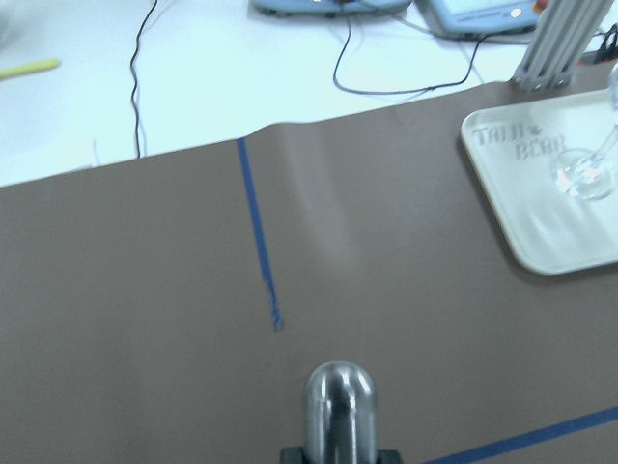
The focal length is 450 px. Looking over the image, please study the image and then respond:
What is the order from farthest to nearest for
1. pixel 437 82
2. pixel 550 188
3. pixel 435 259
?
pixel 437 82, pixel 550 188, pixel 435 259

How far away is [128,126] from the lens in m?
0.72

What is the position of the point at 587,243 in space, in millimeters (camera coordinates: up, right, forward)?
(-9, 295, 476)

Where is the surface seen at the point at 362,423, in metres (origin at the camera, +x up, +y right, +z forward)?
(-0.063, 0.018, 0.150)

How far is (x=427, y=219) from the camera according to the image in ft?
1.63

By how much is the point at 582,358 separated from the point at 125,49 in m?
0.85

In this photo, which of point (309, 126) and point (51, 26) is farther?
point (51, 26)

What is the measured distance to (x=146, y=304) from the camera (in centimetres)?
46.0

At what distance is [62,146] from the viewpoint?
705mm

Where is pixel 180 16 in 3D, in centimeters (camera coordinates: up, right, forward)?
(41.7, -24.8, 86.0)

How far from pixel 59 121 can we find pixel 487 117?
2.155 feet

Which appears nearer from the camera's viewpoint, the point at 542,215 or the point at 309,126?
the point at 542,215

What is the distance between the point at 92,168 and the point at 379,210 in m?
0.35

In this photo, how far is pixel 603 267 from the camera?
462mm

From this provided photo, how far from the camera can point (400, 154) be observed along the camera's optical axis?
545mm

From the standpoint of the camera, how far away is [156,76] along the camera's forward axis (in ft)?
2.56

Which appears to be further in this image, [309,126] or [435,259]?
[309,126]

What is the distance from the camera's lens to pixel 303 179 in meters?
0.53

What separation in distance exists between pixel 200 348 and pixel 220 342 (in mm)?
20

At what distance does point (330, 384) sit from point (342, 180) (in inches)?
15.38

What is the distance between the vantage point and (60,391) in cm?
41.8

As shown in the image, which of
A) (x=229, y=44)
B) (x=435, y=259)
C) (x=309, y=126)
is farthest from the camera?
(x=229, y=44)

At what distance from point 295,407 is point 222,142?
0.33 meters
